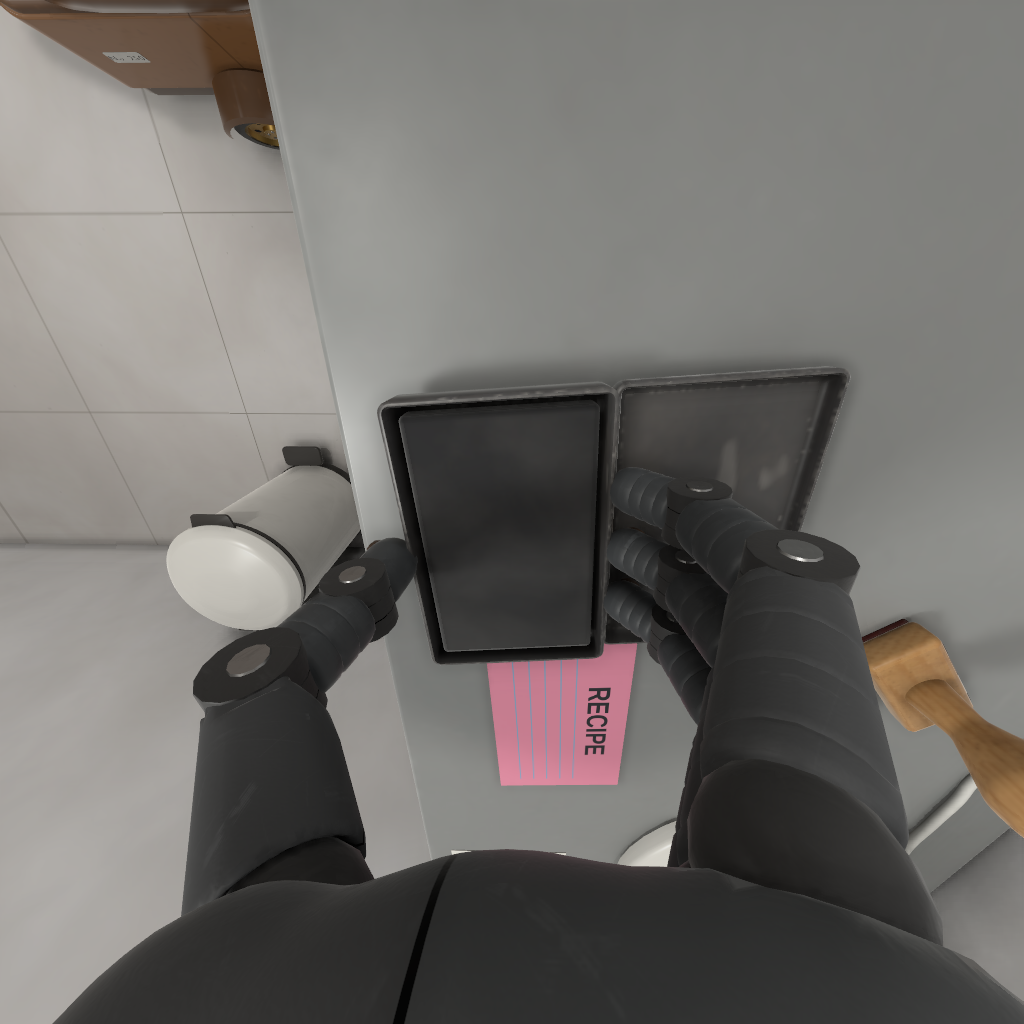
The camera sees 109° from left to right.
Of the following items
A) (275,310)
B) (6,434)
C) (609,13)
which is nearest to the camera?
(609,13)

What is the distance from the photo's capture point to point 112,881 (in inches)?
16.94

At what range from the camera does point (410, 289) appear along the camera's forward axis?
117 mm

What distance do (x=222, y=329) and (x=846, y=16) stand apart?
1088 millimetres

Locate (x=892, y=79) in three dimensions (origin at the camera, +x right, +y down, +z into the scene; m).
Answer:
(0.098, -0.111, 0.094)

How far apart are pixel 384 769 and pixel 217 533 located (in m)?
0.489

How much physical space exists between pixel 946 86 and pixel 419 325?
0.153 meters

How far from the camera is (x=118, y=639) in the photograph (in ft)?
2.508

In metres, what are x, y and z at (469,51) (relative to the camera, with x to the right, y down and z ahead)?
(-0.011, -0.118, 0.093)

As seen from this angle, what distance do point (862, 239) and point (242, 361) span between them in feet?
3.575

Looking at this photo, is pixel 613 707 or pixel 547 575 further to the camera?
pixel 613 707

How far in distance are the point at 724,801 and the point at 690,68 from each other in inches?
6.14

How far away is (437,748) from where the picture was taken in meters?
0.227

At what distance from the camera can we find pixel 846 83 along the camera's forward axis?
9.4cm

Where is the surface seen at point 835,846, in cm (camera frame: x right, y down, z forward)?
(2.8, 2.8, 3.1)

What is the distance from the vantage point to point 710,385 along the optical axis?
117 millimetres

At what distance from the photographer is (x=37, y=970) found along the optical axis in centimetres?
37.1

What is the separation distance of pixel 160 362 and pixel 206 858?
1.204 metres

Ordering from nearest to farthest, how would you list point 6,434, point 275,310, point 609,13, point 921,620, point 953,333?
point 609,13
point 953,333
point 921,620
point 275,310
point 6,434

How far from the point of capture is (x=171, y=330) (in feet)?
2.732

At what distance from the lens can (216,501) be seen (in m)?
1.028

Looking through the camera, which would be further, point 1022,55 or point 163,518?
point 163,518

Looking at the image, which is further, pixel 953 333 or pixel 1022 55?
pixel 953 333
